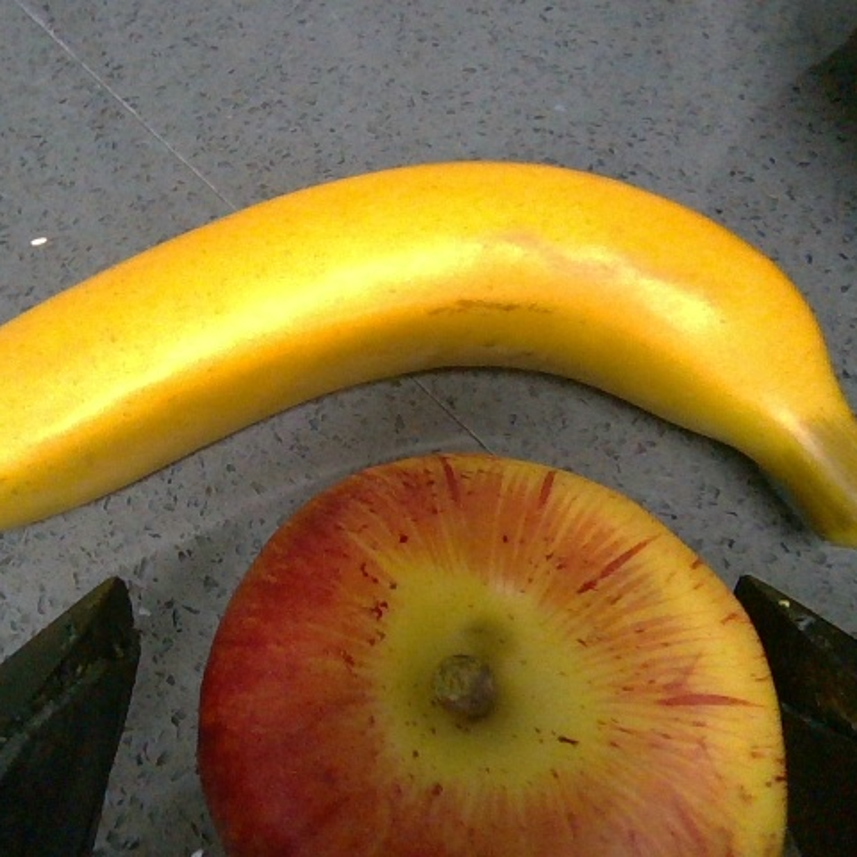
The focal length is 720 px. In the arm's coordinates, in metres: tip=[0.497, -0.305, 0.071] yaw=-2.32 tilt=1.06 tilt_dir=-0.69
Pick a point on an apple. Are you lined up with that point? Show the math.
Apple: at (474, 659)
Spot straight below the gripper: (425, 568)
Gap right in the picture ~ 0.004 m
Gap up in the picture ~ -0.018 m
Picture right, in the arm's axes = (cos(yaw), sin(yaw)) = (cos(-2.32), sin(-2.32)) = (-0.681, -0.732)
Picture up, in the arm's axes = (-sin(yaw), cos(yaw)) = (0.732, -0.681)
Move = gap right * picture right + gap up * picture up = 0.004 * (-0.681, -0.732) + (-0.018) * (0.732, -0.681) = (-0.016, 0.009) m
New position = tip + move = (0.497, -0.305) + (-0.016, 0.009) = (0.481, -0.296) m
Length of the move = sqrt((-0.016)**2 + 0.009**2) = 0.018 m
Lined up (within 0.02 m)? 0.018 < 0.02, so yes
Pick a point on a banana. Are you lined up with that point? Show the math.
Banana: at (331, 286)
Spot straight below the gripper: (425, 568)
Gap right in the picture ~ -0.014 m
Gap up in the picture ~ 0.051 m
Picture right, in the arm's axes = (cos(yaw), sin(yaw)) = (cos(-2.32), sin(-2.32)) = (-0.681, -0.732)
Picture up, in the arm's axes = (-sin(yaw), cos(yaw)) = (0.732, -0.681)
Move = gap right * picture right + gap up * picture up = -0.014 * (-0.681, -0.732) + 0.051 * (0.732, -0.681) = (0.047, -0.024) m
New position = tip + move = (0.497, -0.305) + (0.047, -0.024) = (0.544, -0.329) m
Length of the move = sqrt(0.047**2 + (-0.024)**2) = 0.053 m
Lined up (within 0.02 m)? 0.053 >= 0.02, so no
